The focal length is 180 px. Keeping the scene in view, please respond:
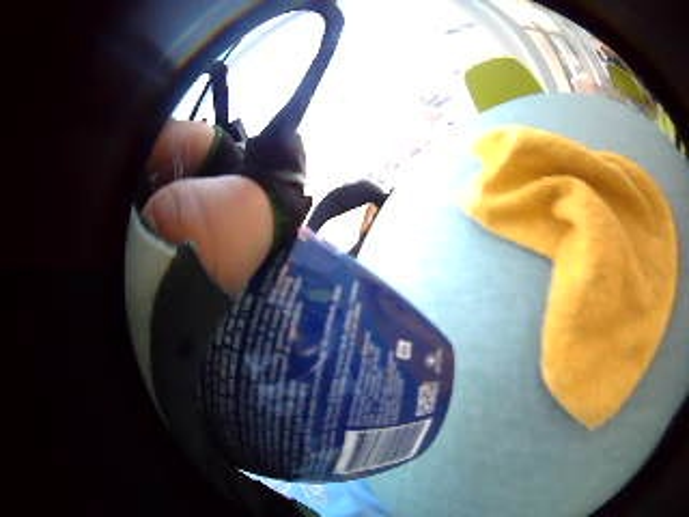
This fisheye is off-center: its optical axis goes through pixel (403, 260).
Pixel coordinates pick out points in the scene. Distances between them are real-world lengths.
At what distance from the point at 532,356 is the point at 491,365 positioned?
39 mm

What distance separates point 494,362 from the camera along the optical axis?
130 millimetres

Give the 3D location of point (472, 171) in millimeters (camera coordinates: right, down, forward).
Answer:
(109, -142, 243)

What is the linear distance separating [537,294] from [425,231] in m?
0.19

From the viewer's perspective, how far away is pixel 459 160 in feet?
0.91

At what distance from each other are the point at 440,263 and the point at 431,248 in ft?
0.10

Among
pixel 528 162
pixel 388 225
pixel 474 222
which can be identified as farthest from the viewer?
pixel 388 225

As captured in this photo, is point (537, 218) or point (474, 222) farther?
point (474, 222)

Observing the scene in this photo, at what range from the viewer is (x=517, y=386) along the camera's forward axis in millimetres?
103

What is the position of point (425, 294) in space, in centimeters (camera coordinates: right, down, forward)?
(2.8, 4.3, 22.6)

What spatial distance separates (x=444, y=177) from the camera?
29.0 centimetres

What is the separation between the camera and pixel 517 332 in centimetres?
12.7

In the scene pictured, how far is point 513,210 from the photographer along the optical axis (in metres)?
0.15

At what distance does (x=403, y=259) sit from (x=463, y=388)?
0.675 ft

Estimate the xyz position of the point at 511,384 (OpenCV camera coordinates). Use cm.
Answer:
(9.3, 10.7, 10.9)

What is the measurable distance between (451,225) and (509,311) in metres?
0.14

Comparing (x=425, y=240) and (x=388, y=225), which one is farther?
(x=388, y=225)

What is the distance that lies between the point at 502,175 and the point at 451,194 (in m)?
0.11

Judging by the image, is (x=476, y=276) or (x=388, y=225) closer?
(x=476, y=276)

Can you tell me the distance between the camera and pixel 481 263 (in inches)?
7.22

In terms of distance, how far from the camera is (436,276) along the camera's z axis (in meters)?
0.22

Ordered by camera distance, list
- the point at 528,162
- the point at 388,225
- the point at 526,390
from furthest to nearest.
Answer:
the point at 388,225
the point at 528,162
the point at 526,390

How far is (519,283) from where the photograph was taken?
14.4cm
